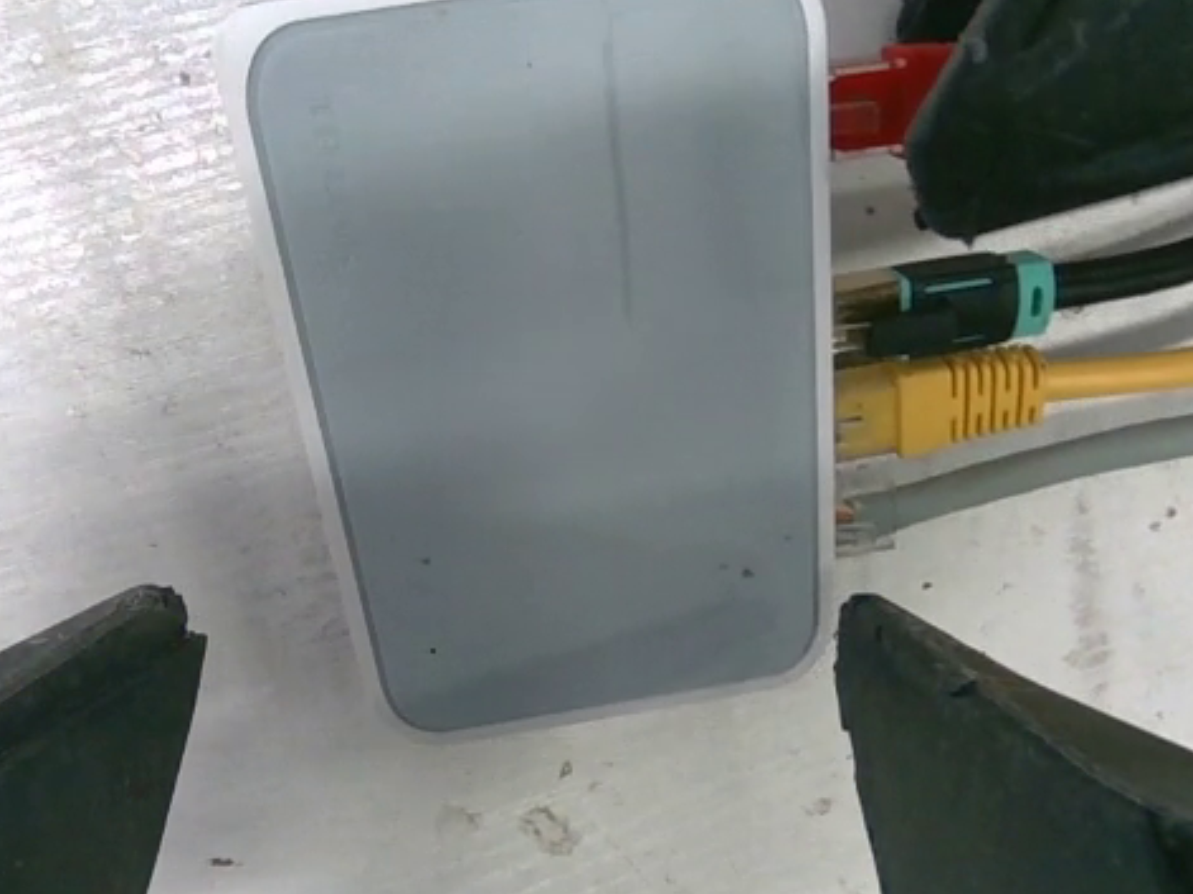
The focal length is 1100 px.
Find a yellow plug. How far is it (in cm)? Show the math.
Position in the image: (913, 403)
Edge pixels: (934, 358), (945, 443)
Size in the image = √((945 − 934)² + (443 − 358)²) = 86 px
Actual size ≈ 1.2 cm
Distance = focal length × actual size / size in the image = 1100 × 1.2 / 86 = 15.3 cm
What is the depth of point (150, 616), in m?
0.133
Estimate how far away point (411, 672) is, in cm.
15.5
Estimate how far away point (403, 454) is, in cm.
14.0
